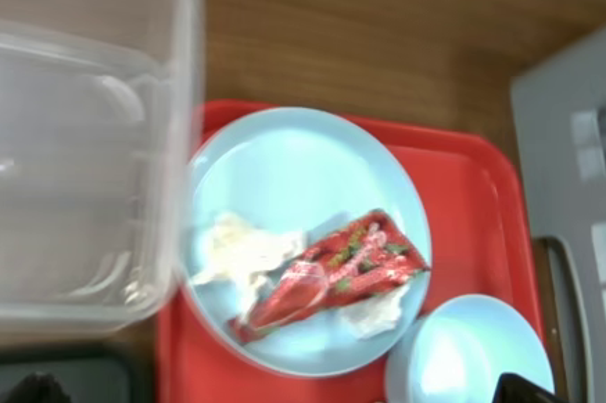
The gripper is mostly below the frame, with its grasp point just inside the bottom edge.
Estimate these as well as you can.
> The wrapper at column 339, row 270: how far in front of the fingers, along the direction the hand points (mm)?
The wrapper at column 339, row 270: 186 mm.
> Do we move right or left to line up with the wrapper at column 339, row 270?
I'd say right.
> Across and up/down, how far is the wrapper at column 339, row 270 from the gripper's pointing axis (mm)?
You'd move 39 mm to the right and 78 mm down.
